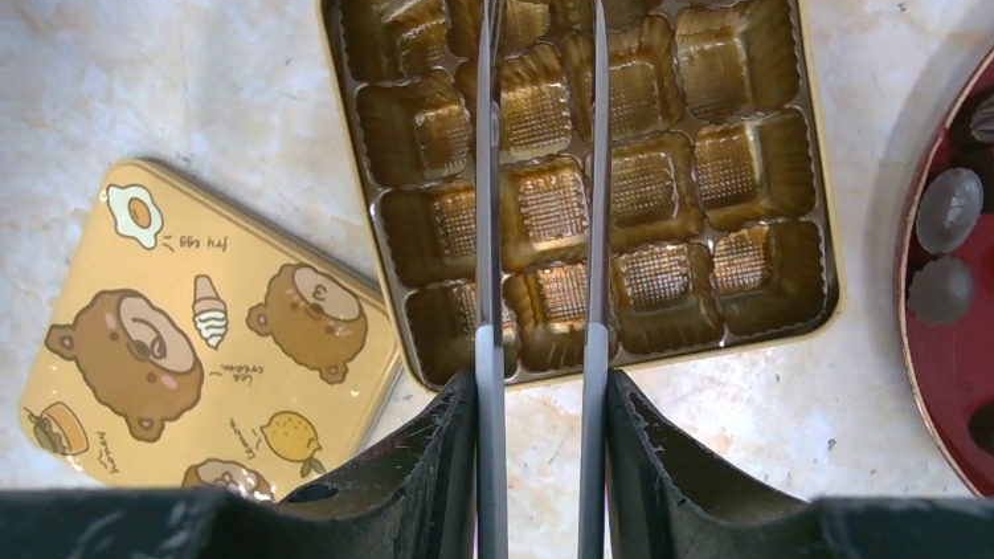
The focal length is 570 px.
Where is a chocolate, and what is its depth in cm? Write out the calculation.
Pixel: (948, 212)
Edges: (928, 251), (969, 169)
Apparent size = √((969 - 928)² + (251 - 169)²) = 92 px
Real size ≈ 3.7 cm
Distance = focal length · real size / apparent size = 570 · 3.7 / 92 = 22.9 cm
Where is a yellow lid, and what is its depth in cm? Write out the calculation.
Pixel: (216, 366)
Edges: (62, 289), (362, 439)
Apparent size = √((362 - 62)² + (439 - 289)²) = 335 px
Real size ≈ 18.2 cm
Distance = focal length · real size / apparent size = 570 · 18.2 / 335 = 31.0 cm
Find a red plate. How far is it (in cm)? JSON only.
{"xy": [988, 358], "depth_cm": 26.8}
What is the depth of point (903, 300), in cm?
24.5
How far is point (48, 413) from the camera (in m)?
0.320
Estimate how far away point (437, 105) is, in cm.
25.5
